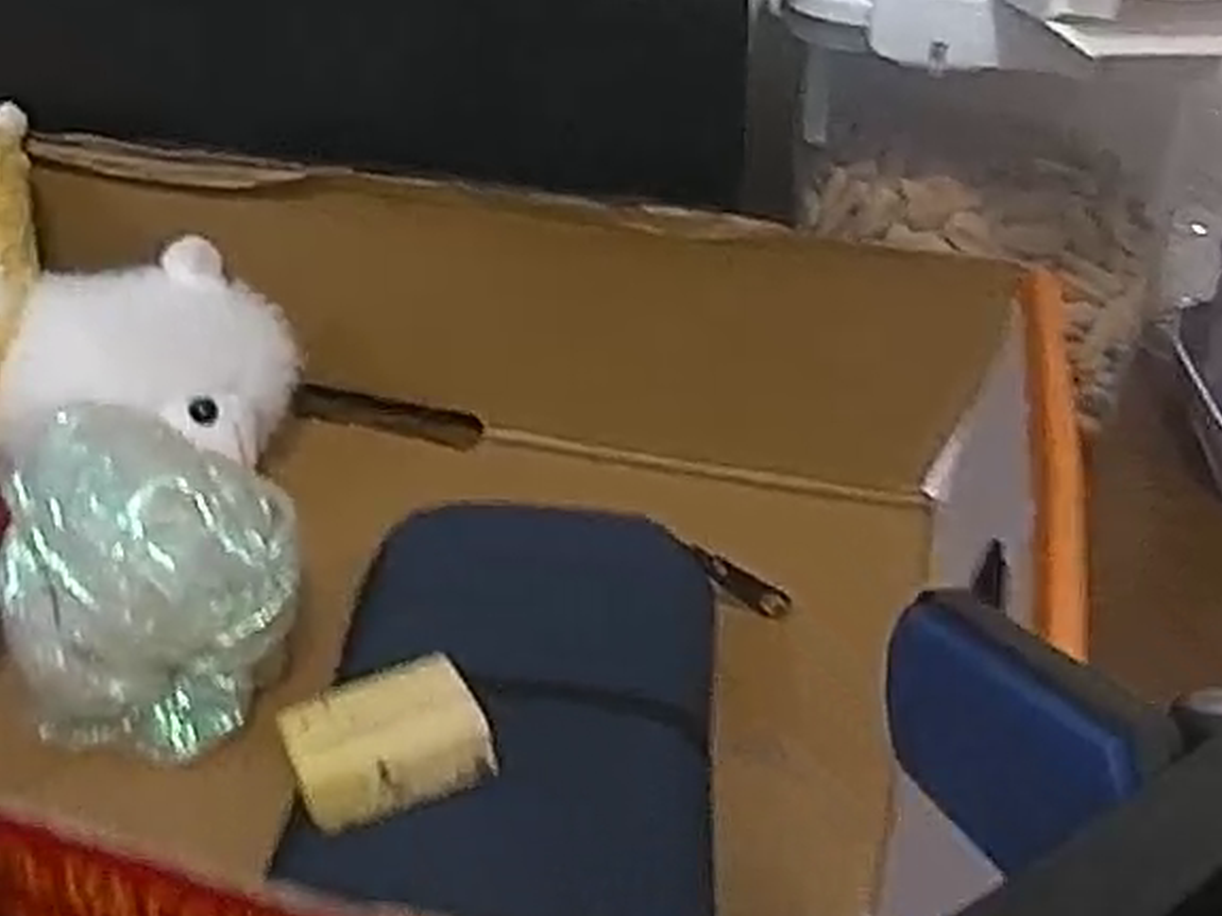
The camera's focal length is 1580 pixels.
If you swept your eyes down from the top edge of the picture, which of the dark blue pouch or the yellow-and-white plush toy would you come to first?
the yellow-and-white plush toy
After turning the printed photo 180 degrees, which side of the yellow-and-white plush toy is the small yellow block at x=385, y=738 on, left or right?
left
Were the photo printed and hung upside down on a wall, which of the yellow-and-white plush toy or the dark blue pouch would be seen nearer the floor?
the yellow-and-white plush toy
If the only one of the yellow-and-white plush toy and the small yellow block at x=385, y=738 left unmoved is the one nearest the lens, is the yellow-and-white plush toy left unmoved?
no
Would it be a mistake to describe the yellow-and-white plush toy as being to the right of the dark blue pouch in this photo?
yes
